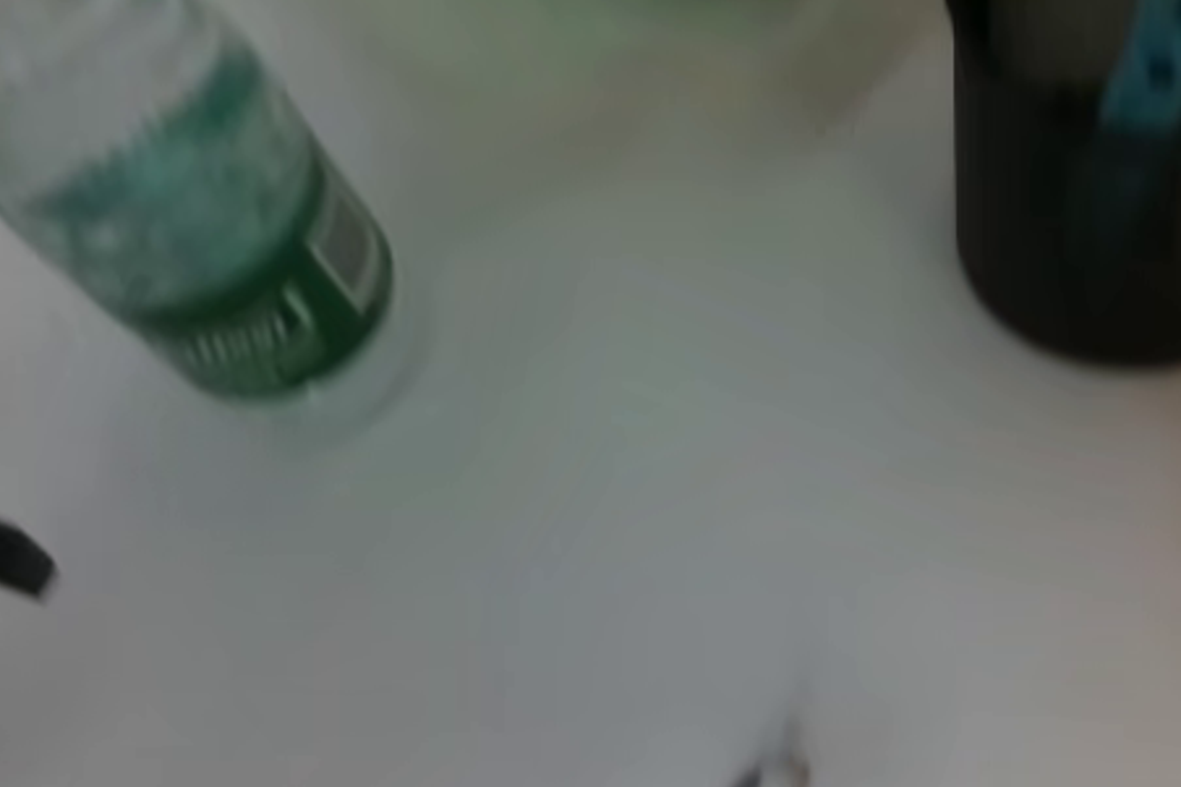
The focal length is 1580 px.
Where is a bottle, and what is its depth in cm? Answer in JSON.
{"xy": [118, 124], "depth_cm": 28.5}
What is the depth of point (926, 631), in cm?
34.1
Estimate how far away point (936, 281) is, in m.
0.378
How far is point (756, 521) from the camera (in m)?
0.360
